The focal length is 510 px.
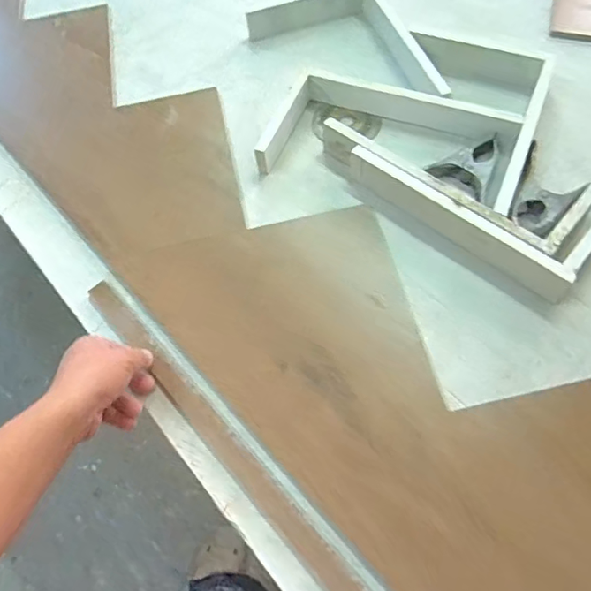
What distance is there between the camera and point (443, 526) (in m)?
0.491

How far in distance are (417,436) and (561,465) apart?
0.135 meters

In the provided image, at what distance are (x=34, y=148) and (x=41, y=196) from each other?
0.332 feet

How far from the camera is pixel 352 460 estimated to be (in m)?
0.514

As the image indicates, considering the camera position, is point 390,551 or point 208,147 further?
point 208,147

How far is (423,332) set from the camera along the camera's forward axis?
57.7 centimetres

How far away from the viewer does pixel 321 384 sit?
555 mm

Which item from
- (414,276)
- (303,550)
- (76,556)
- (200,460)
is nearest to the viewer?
(303,550)

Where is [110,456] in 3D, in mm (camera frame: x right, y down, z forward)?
(-512, 445, 1412)

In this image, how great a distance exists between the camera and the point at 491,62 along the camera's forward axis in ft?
2.384

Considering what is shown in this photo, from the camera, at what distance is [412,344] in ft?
1.873

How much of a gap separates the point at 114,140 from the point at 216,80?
189 millimetres

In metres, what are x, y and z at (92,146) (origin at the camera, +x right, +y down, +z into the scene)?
(-0.302, -0.222, 0.747)

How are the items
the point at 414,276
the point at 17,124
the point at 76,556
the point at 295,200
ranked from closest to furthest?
the point at 414,276 → the point at 295,200 → the point at 17,124 → the point at 76,556

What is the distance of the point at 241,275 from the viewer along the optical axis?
2.052ft

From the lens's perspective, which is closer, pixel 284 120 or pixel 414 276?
pixel 414 276

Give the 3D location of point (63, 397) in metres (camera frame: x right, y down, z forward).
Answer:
(-0.201, 0.088, 0.438)

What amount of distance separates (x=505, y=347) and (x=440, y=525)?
7.93 inches

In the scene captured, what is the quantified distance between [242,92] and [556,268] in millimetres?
522

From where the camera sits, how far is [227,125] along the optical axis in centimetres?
75.1

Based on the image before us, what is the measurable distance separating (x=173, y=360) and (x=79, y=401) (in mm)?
139

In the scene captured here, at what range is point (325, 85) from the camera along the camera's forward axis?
0.730 metres
